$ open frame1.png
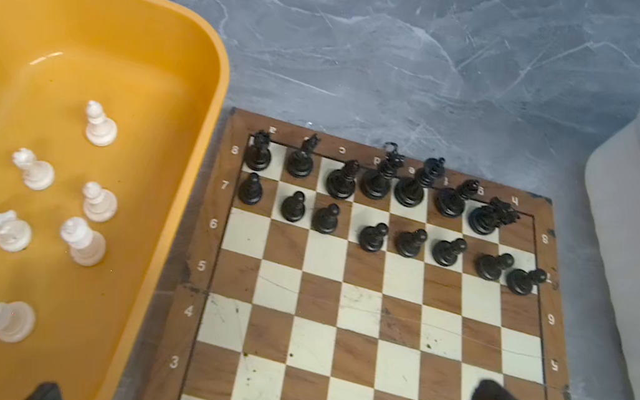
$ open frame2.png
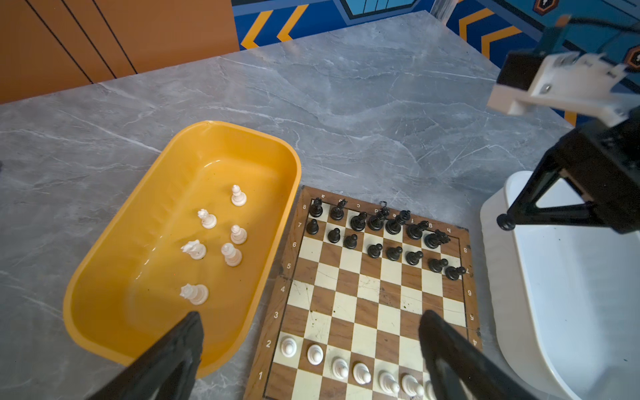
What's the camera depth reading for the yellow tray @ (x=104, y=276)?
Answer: Around 22.1 centimetres.
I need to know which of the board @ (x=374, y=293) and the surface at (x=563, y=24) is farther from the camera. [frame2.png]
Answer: The board @ (x=374, y=293) sits farther back.
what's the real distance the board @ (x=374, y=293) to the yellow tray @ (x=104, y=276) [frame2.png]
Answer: Roughly 28.4 centimetres in a straight line.
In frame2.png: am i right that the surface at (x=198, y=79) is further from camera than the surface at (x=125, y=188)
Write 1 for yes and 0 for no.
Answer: 1
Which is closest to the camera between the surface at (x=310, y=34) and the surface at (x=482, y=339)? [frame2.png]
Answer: It looks like the surface at (x=482, y=339) is nearer.
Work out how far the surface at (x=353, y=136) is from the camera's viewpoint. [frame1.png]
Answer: It's about 32.3 centimetres away.
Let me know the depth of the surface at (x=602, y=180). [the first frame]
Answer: The camera is 33.4 centimetres from the surface at (x=602, y=180).
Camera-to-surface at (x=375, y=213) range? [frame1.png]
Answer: It's roughly 28.8 centimetres from the lens.
